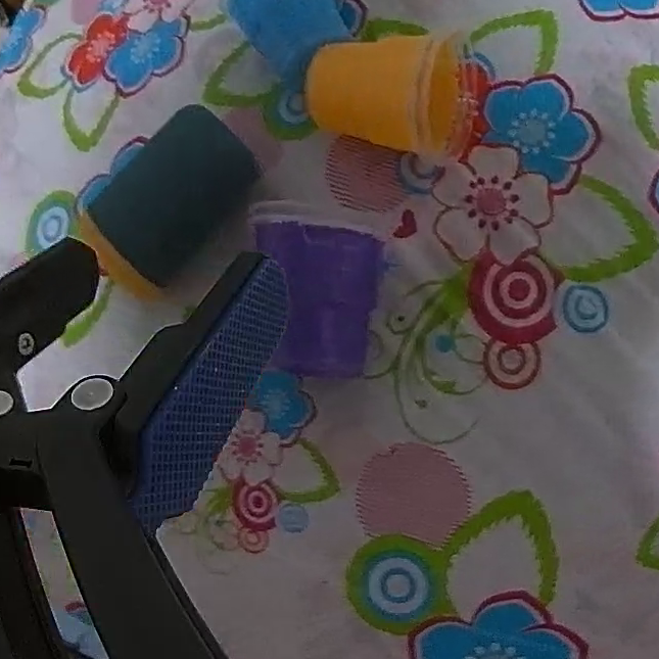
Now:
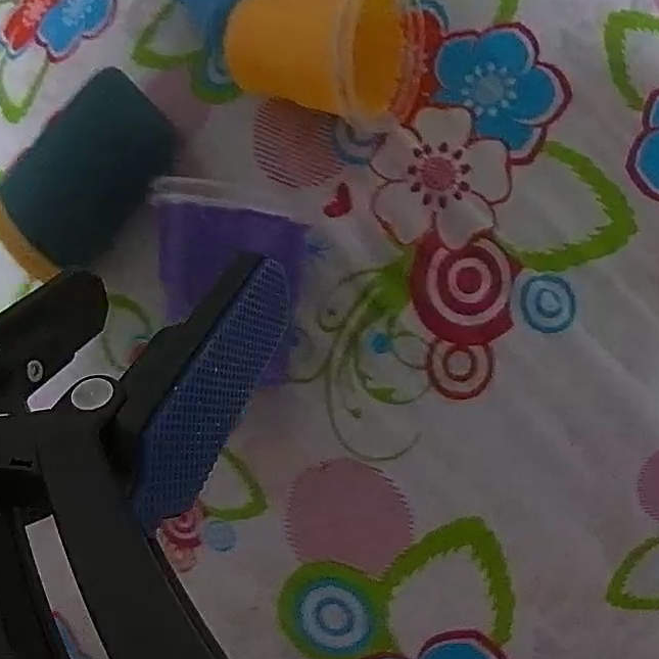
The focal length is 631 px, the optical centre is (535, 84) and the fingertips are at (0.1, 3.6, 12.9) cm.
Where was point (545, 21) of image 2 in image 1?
[577, 73]
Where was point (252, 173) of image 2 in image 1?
[326, 200]
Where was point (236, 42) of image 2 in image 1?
[317, 87]
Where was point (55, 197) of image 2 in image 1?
[147, 220]
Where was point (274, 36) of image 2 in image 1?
[353, 84]
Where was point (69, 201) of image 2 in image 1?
[159, 224]
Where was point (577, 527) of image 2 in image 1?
[611, 498]
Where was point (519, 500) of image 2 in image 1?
[562, 474]
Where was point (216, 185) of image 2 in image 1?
[312, 208]
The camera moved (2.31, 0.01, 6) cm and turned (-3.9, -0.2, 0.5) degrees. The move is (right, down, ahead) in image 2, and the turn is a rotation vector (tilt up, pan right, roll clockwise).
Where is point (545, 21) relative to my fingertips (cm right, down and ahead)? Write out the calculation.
Match in image 1: (577, 73)
Lens distortion: small
Corrected for the turn = (577, 73) rotated by (3.9, 0.2, -0.5) degrees = (579, 30)
Shift in x = 579 − 545 = 34 px
Pixels from centre = 579 − 535 = 44 px
Depth = (focal length × move right − pixels from centre × move ahead) ÷ shift = (631 × 2.31 − 44 × 6) ÷ 34 = (1457.61 − 264) ÷ 34 = 1193.61 ÷ 34 = 35.1 cm
Right of the camera = (x − centre x) × depth ÷ focal length = (545 − 535) × 35.1 ÷ 631 = 0.6 cm
Down from the camera = (y − centre y) × depth ÷ focal length = (21 − 84) × 35.1 ÷ 631 = -3.5 cm
Offset = (right, down, depth) − fingertips = (0.6, -3.5, 35.1) − (0.1, 3.6, 12.9) = (0.5, -7.1, 22.2) cm
Would the fingertips close on that exact spot? no
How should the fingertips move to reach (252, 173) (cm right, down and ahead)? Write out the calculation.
Match in image 1: (326, 200)
Lens distortion: too large to triangulate
Estimated depth ≈ 30.1 cm
Right of the camera ≈ -14.6 cm
Down from the camera ≈ 4.6 cm
Offset = (right, down, depth) − fingertips = (-14.6, 4.6, 30.1) − (0.1, 3.6, 12.9) = (-14.7, 1.0, 17.2) cm
Would the fingertips close on that exact spot? no
